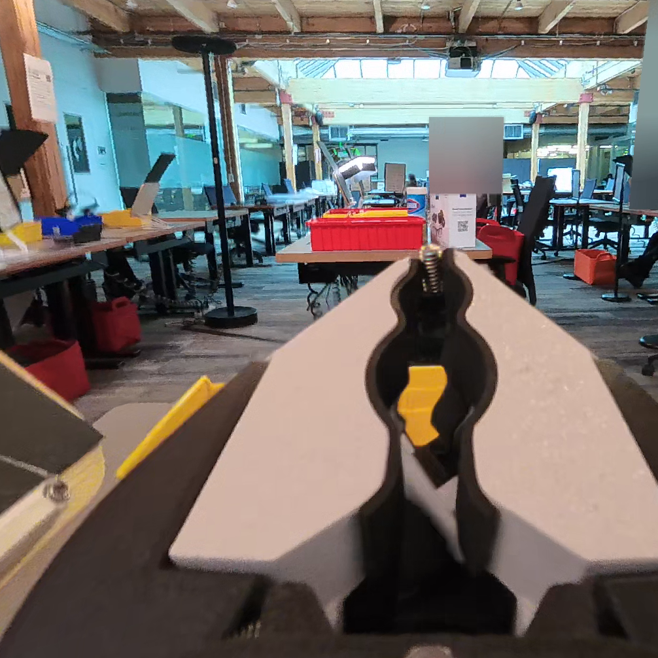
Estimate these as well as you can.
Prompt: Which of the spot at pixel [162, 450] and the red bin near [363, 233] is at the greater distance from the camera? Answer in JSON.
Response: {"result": "red bin near [363, 233]"}

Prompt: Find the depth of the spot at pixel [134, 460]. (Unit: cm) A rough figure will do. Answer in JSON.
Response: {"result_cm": 48}

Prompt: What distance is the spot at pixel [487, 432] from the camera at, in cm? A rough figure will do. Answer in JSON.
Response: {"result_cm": 8}

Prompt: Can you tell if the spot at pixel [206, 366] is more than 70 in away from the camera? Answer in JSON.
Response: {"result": true}

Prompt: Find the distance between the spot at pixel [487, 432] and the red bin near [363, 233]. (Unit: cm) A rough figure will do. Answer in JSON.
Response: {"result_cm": 184}

